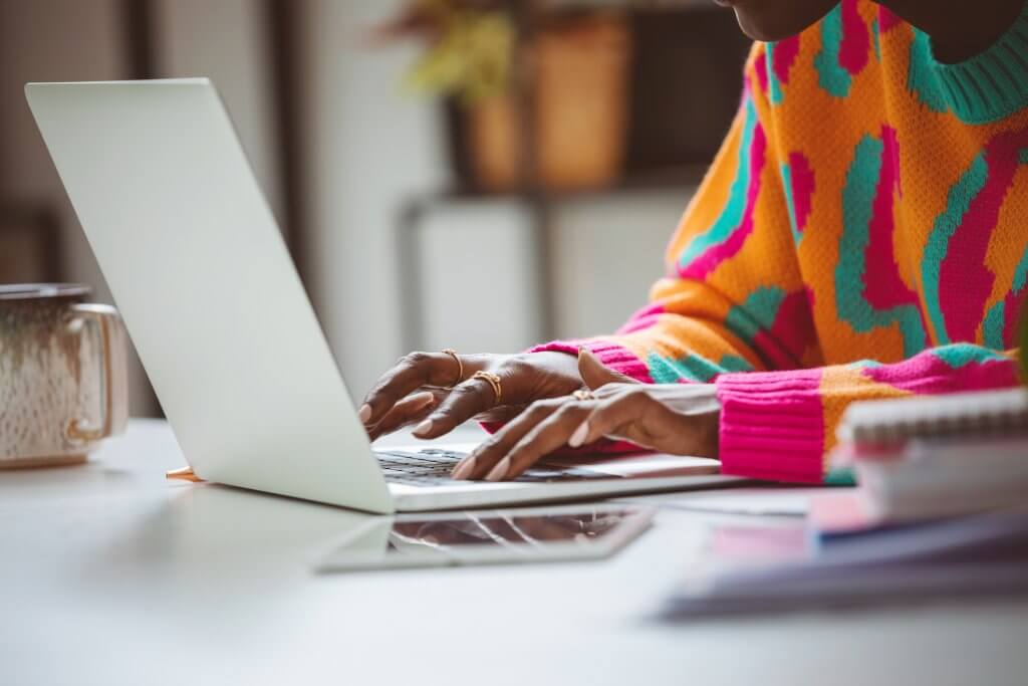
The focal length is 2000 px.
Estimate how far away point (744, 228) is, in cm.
160.5
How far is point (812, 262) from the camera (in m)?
1.57
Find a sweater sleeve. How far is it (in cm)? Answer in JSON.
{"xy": [725, 271], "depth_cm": 158.5}
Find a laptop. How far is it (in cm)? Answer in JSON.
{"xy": [252, 314], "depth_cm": 109.7}
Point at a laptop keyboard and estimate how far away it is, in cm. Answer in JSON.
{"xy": [445, 462], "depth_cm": 124.9}
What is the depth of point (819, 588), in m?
0.87
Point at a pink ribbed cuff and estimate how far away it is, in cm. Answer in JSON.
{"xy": [603, 354], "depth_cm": 140.1}
